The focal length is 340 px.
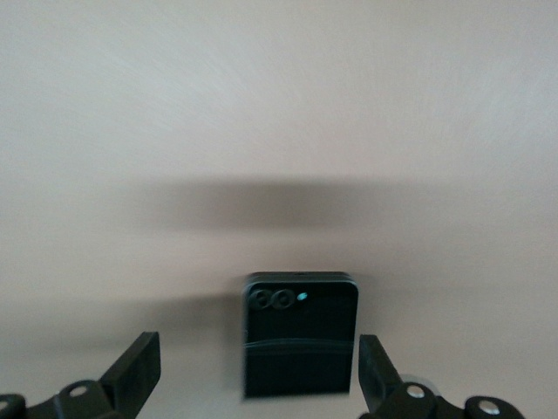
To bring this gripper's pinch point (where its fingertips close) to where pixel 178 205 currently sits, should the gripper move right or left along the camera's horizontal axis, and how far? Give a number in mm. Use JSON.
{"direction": "left", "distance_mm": 51}

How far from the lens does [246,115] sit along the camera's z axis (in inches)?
7.60

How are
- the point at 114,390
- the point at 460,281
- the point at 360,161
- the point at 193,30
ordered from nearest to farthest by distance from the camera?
1. the point at 114,390
2. the point at 193,30
3. the point at 360,161
4. the point at 460,281

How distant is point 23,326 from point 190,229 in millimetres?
117

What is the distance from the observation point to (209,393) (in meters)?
0.23

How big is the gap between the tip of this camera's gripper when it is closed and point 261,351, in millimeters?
51

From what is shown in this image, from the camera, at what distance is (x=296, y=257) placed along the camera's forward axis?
21.5 cm

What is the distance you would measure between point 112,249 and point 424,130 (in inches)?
7.96

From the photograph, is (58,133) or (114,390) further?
(58,133)

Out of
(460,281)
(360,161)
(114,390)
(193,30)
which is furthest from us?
(460,281)

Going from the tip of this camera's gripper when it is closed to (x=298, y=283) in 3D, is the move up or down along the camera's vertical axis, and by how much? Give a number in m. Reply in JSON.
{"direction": "up", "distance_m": 0.020}

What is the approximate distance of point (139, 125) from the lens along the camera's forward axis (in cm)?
18.7

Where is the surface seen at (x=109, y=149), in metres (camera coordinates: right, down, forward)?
(-0.096, -0.035, 0.187)

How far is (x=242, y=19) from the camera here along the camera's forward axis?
0.597ft

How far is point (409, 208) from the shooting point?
218mm

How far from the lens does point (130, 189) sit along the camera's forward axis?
7.62 inches

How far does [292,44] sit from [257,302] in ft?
0.49

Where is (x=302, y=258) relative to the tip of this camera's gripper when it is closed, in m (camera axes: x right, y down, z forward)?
(0.023, -0.033, 0.052)

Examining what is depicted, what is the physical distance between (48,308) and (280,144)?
17.1cm

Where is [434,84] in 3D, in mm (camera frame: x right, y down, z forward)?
(92, -78, 202)

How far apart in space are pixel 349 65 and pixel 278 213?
96mm

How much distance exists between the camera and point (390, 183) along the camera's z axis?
213 millimetres

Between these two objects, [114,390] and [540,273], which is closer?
[114,390]

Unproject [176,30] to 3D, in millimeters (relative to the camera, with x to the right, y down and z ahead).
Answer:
(-56, -98, 179)

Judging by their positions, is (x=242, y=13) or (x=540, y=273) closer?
(x=242, y=13)

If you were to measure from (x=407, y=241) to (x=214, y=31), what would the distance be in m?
0.17

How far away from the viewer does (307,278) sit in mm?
208
